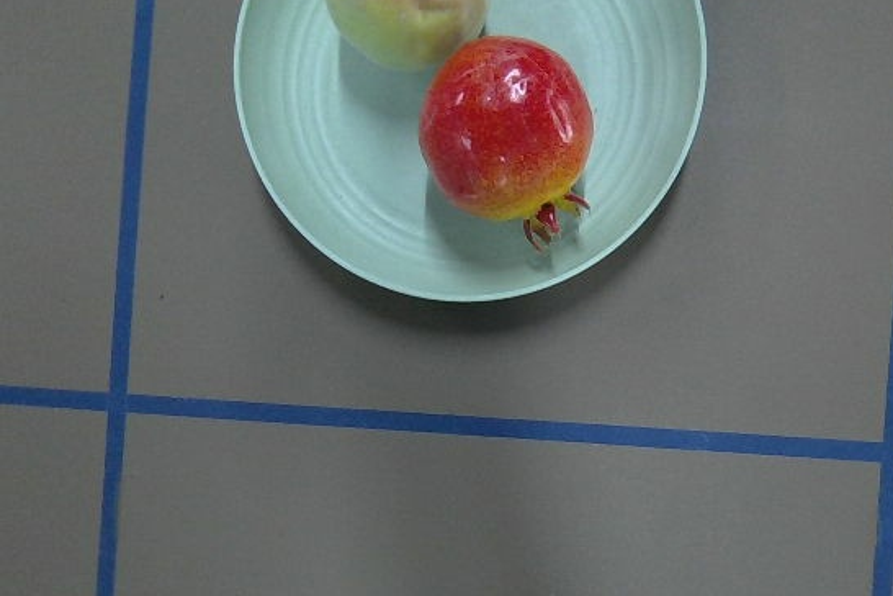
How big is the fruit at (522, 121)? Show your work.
Actual size ≈ 7.9 cm
Endpoints: (473, 213), (558, 54)
Size in the image = √((558 − 473)² + (213 − 54)²) = 180 px
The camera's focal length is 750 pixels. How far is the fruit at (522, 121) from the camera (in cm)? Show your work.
Distance from the camera = focal length × actual size ÷ size in the image = 750 × 7.9 ÷ 180 = 32.9 cm
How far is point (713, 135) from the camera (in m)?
0.385
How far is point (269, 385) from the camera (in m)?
0.399
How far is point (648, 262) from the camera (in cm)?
38.8
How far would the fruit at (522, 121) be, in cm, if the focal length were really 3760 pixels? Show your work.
Distance from the camera = focal length × actual size ÷ size in the image = 3760 × 7.9 ÷ 180 = 165.0 cm
